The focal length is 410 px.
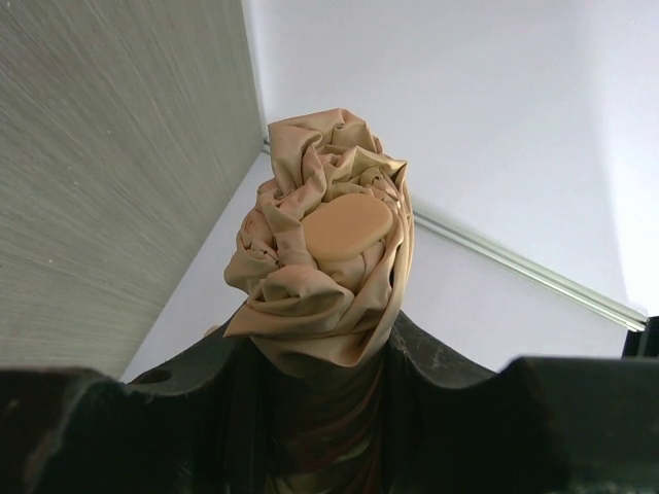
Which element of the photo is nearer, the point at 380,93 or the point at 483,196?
the point at 380,93

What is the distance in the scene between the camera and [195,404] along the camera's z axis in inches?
2.20

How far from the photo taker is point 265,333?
0.087 m

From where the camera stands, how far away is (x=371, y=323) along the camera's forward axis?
89mm

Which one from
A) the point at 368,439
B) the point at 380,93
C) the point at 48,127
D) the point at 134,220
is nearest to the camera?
the point at 368,439

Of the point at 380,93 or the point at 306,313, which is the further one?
the point at 380,93

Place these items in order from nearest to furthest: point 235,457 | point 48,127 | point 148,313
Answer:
point 235,457 < point 48,127 < point 148,313

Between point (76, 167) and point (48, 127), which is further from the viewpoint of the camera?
point (76, 167)

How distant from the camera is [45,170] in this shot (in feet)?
1.212

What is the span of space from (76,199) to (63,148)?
0.211 ft

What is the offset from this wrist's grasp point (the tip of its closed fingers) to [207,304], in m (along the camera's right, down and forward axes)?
(-0.248, 0.094, 0.675)

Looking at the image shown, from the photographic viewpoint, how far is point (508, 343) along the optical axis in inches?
33.88

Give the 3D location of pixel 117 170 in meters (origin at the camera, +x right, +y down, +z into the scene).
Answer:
(-0.248, -0.092, 0.467)

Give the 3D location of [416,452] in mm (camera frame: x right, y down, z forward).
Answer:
(14, 33, 66)

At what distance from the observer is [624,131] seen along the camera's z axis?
1.623 ft

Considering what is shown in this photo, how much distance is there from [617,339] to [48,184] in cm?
106.0

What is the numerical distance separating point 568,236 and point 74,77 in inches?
30.77

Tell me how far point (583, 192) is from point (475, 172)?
169 mm

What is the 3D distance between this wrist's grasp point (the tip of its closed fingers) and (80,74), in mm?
349

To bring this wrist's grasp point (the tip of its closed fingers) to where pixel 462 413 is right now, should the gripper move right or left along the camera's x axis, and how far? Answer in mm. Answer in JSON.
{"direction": "right", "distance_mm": 19}

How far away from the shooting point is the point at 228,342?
94mm

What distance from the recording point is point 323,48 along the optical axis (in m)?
0.601

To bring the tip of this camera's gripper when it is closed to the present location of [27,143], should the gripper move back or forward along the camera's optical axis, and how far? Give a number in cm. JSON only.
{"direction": "forward", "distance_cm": 18.9}

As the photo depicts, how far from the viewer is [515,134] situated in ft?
1.906

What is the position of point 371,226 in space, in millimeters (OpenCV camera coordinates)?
(9, -5, 90)

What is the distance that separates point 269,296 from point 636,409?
0.067 meters
